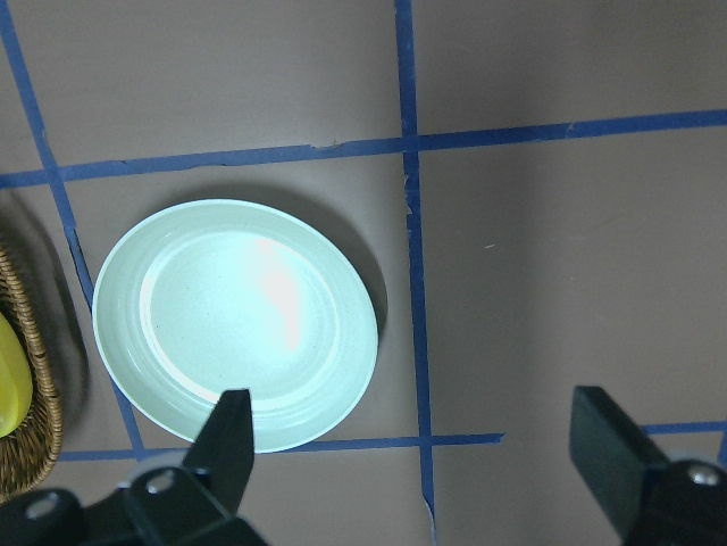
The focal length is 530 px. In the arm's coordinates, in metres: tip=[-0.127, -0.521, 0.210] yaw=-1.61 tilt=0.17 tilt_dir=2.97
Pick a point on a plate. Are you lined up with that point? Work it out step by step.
Plate: pixel (220, 295)
Going straight down, the gripper lands at: (402, 214)
Gap right in the picture ~ -0.128 m
Gap up in the picture ~ -0.056 m
Picture right, in the arm's axes = (cos(yaw), sin(yaw)) = (cos(-1.61), sin(-1.61)) = (-0.039, -0.999)
Picture up, in the arm's axes = (-sin(yaw), cos(yaw)) = (0.999, -0.039)
Move = gap right * picture right + gap up * picture up = -0.128 * (-0.039, -0.999) + (-0.056) * (0.999, -0.039) = (-0.051, 0.130) m
Target = tip + move = (-0.127, -0.521) + (-0.051, 0.130) = (-0.178, -0.391) m
Length of the move = sqrt((-0.051)**2 + 0.130**2) = 0.140 m
Lined up (within 0.02 m)? 0.140 >= 0.02, so no
